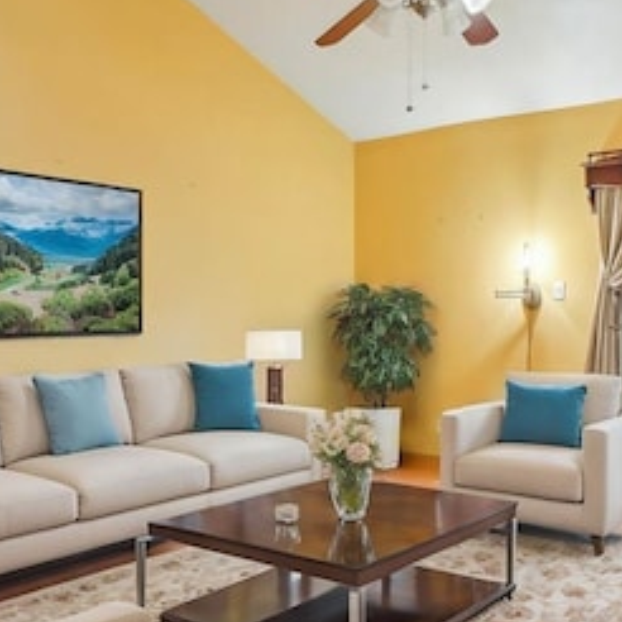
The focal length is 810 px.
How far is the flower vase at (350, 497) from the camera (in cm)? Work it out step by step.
Opposite edges: (350, 466), (350, 522)
Actual size ~ 22.2 cm
Apparent size = 522 - 466 = 56 px
Depth = focal length * actual size / apparent size = 810 * 22.2 / 56 = 321.1 cm
